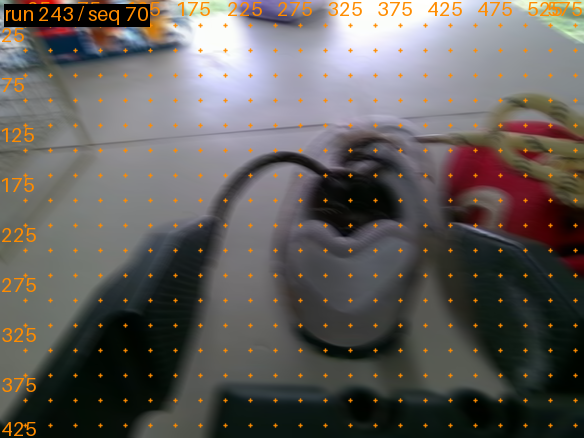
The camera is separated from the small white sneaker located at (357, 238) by 4.4 inches.
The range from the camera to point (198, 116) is 12.3 inches.
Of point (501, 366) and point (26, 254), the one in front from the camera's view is point (501, 366).
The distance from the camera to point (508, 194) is 5.2 inches.
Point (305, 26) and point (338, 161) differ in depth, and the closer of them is point (338, 161).
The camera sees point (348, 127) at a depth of 6.4 inches.
